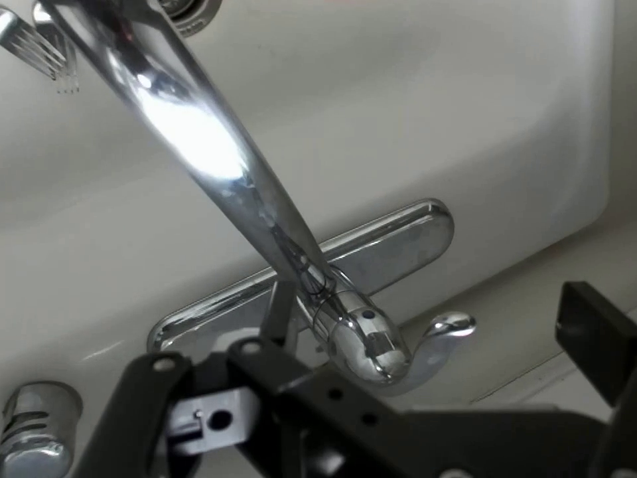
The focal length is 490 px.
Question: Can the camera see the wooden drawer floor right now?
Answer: no

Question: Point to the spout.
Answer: (195, 140)

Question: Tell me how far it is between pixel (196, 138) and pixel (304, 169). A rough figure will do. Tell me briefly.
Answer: approx 258 mm

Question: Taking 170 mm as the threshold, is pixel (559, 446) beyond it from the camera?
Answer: no

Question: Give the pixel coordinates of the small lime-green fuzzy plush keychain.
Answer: I can't tell, because I don't see any small lime-green fuzzy plush keychain.

